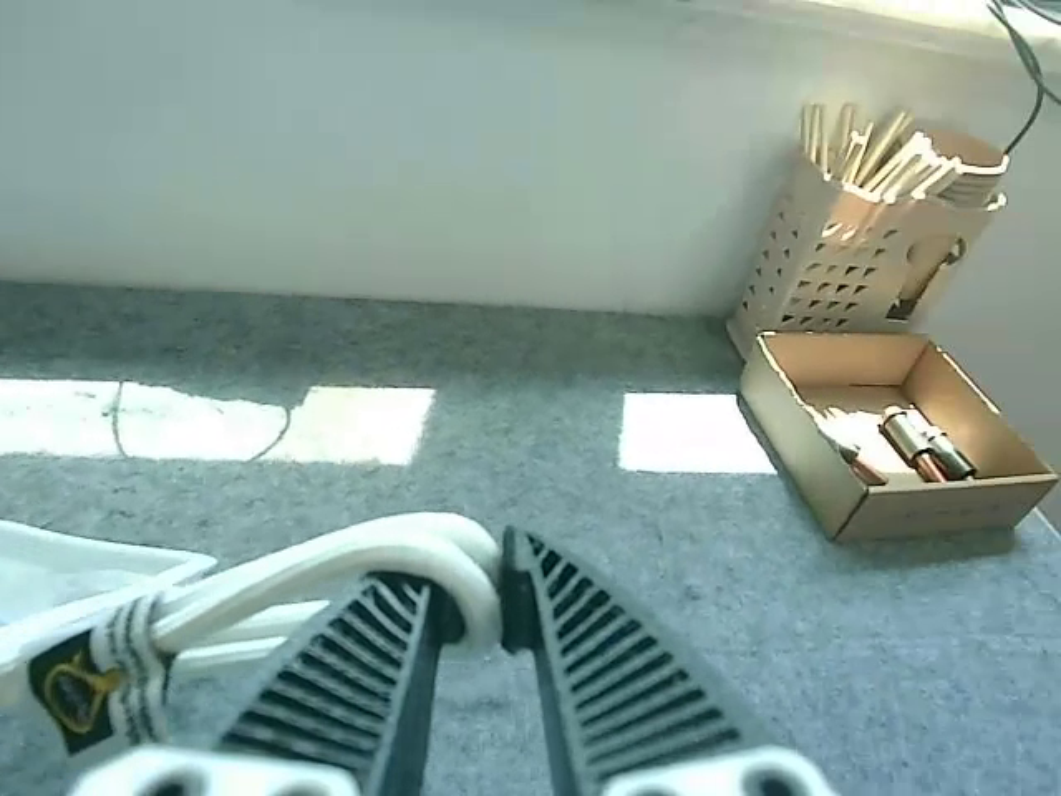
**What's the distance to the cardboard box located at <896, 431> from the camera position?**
Roughly 54.7 centimeters.

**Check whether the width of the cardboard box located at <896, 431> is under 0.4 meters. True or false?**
True.

